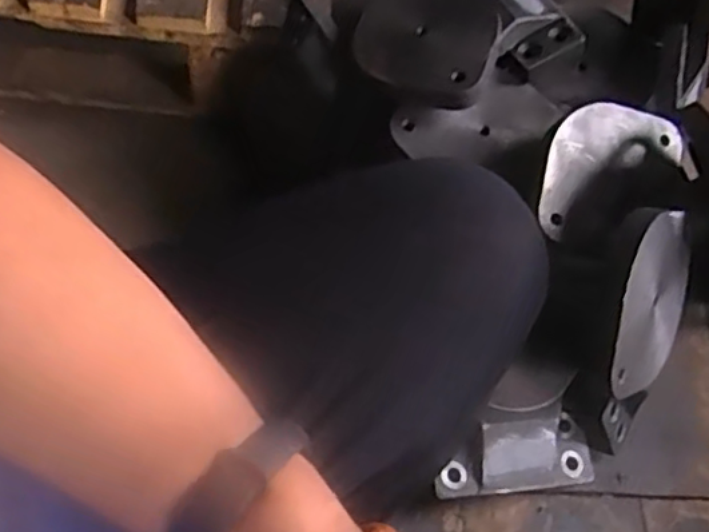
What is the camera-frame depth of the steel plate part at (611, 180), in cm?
68.9
